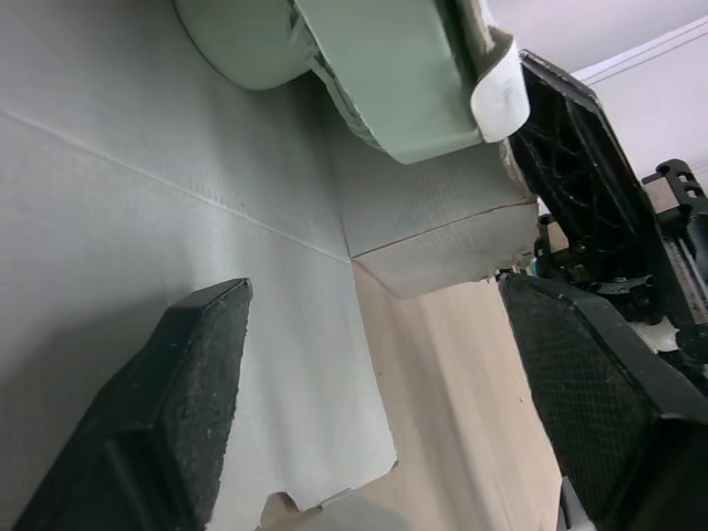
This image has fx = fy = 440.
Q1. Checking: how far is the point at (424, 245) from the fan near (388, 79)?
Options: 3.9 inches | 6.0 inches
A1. 3.9 inches

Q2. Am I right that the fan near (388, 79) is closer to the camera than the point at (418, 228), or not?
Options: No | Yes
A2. Yes

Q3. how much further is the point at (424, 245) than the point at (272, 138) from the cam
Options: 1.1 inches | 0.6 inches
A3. 1.1 inches

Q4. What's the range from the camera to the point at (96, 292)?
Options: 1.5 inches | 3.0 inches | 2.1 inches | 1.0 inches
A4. 3.0 inches

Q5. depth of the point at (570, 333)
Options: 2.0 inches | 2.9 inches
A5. 2.9 inches

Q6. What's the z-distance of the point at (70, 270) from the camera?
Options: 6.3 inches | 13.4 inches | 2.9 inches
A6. 2.9 inches

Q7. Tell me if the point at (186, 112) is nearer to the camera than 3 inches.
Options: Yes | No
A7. No

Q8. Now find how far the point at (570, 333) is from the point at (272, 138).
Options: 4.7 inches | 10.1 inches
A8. 4.7 inches

